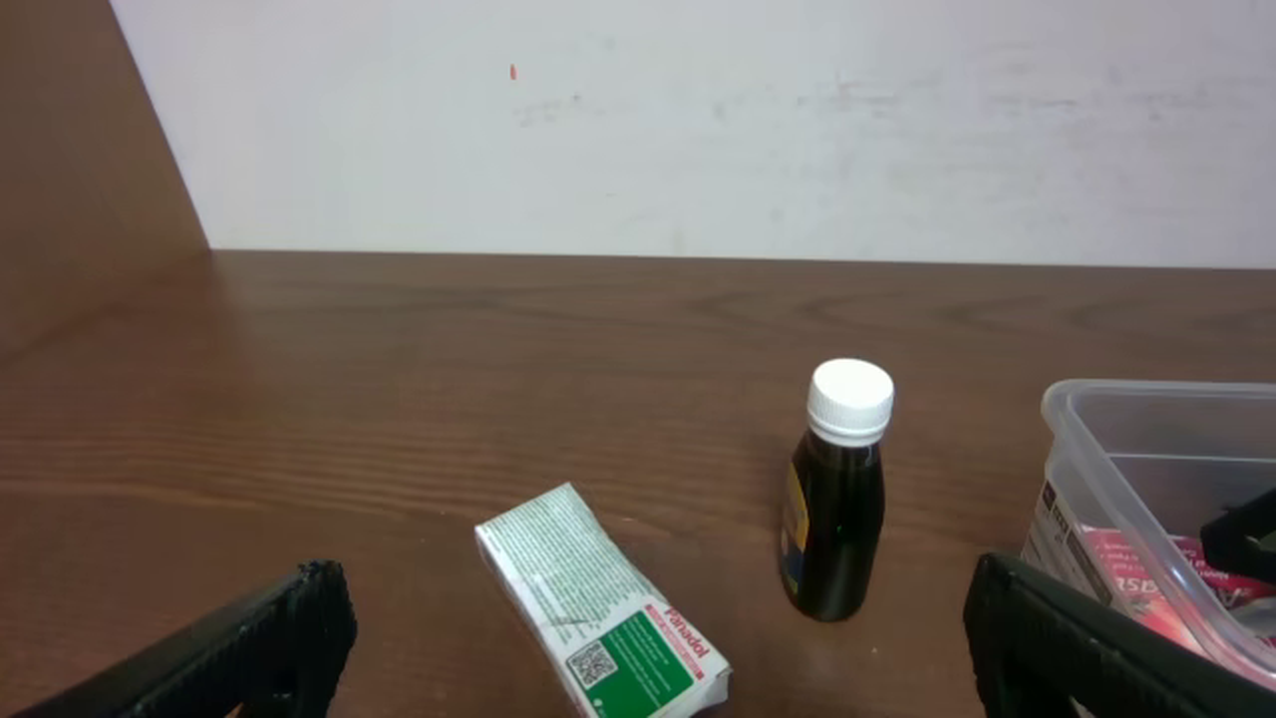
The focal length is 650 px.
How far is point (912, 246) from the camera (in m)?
0.57
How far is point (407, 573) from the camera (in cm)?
30.5
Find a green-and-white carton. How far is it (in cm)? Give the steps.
Position in the image: (640, 669)
Opposite edges: (545, 647), (650, 583)
Span in the image = √((650 − 545)² + (647 − 583)²) = 123 px
Physical span ≈ 4.6 cm
Depth = focal length × physical span / span in the image = 650 × 4.6 / 123 = 24.3 cm
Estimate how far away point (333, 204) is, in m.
0.63
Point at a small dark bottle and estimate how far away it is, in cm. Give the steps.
Position in the image: (834, 491)
Opposite edges: (786, 483), (884, 495)
Span in the image = √((884 − 786)² + (495 − 483)²) = 99 px
Physical span ≈ 3.8 cm
Depth = focal length × physical span / span in the image = 650 × 3.8 / 99 = 24.9 cm
